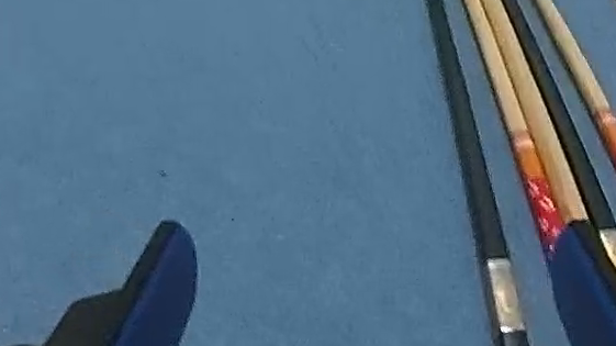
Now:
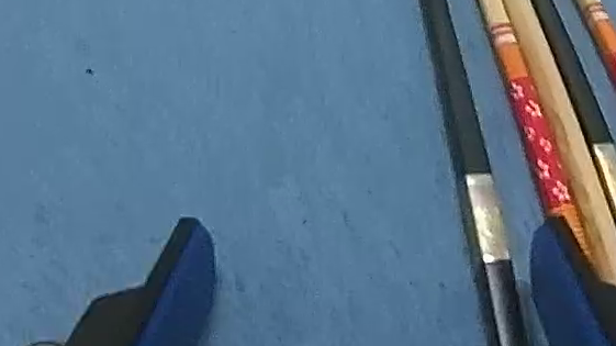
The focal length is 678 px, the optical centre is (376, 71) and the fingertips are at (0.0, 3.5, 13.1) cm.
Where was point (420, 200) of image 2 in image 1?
[447, 281]
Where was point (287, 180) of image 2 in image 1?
[331, 263]
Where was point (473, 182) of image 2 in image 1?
[494, 266]
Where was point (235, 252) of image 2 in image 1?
[286, 319]
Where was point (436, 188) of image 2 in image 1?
[462, 271]
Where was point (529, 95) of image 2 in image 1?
[544, 191]
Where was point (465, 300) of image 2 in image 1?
out of view
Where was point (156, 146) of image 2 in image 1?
[209, 225]
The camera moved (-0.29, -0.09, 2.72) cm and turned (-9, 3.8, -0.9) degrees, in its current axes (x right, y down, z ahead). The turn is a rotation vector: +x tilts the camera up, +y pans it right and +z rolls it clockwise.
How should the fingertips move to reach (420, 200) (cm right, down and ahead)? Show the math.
In image 1: (447, 281)
Lens distortion: too large to triangulate
Depth ≈ 14.3 cm
Right of the camera = (x − centre x) × depth ÷ focal length = (420 − 376) × 14.3 ÷ 678 = 0.9 cm
Down from the camera = (y − centre y) × depth ÷ focal length = (200 − 71) × 14.3 ÷ 678 = 2.7 cm
Offset = (right, down, depth) − fingertips = (0.9, 2.7, 14.3) − (0.0, 3.5, 13.1) = (0.9, -0.8, 1.2) cm
If I closed now, would that point be between the fingertips? maybe
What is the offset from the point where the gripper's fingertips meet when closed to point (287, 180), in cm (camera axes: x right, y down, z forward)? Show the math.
In image 1: (331, 263)
Lens distortion: too large to triangulate
Depth ≈ 14.3 cm
Right of the camera = (x − centre x) × depth ÷ focal length = (287 − 376) × 14.3 ÷ 678 = -1.9 cm
Down from the camera = (y − centre y) × depth ÷ focal length = (180 − 71) × 14.3 ÷ 678 = 2.3 cm
Offset = (right, down, depth) − fingertips = (-1.9, 2.3, 14.3) − (0.0, 3.5, 13.1) = (-1.9, -1.2, 1.2) cm
If I closed now, would that point be between the fingertips? no
